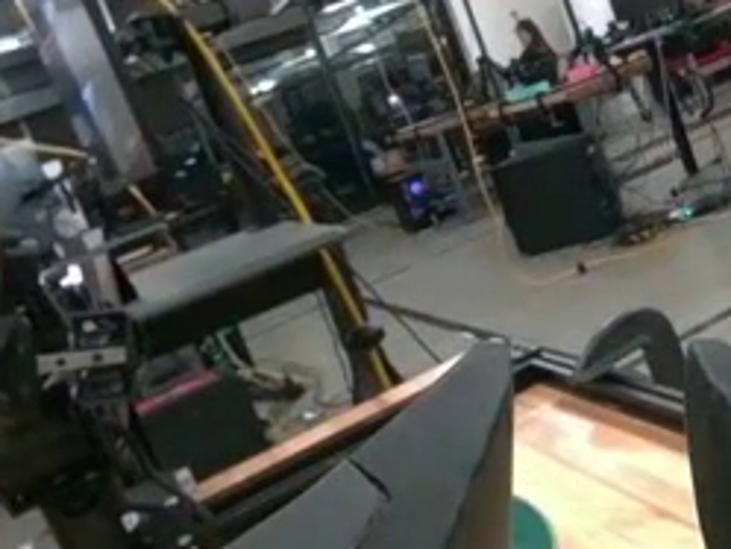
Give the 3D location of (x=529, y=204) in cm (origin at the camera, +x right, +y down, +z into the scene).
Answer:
(82.9, -35.2, 465.2)

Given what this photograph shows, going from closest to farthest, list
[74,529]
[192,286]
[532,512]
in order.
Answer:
[532,512] < [74,529] < [192,286]

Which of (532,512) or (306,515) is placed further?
(532,512)

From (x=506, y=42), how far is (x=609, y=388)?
5.167 m

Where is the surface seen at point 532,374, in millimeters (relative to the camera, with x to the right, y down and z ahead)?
(146, 85, 808)

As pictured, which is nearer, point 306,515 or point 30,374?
point 306,515

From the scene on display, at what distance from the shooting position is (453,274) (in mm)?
5123

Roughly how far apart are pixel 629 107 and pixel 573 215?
4.122 feet

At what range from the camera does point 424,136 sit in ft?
18.807

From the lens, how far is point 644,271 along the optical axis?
3.810m

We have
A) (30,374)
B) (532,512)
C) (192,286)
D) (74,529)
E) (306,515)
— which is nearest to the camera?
(306,515)

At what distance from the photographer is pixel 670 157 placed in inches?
198.25

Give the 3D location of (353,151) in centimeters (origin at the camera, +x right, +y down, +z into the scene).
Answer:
(-4.9, -77.2, 595.1)

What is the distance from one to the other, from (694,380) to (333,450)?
0.741 m

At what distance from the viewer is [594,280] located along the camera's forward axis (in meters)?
3.961

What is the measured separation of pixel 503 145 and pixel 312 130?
1319mm

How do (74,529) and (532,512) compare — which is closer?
(532,512)

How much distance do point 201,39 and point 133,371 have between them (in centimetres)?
90.2

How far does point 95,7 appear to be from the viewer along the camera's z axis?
114.4 cm

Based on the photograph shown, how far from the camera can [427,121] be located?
227.30 inches

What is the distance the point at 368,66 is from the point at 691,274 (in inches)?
114.39

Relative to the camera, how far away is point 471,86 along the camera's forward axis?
5569mm

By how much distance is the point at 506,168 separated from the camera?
15.275ft
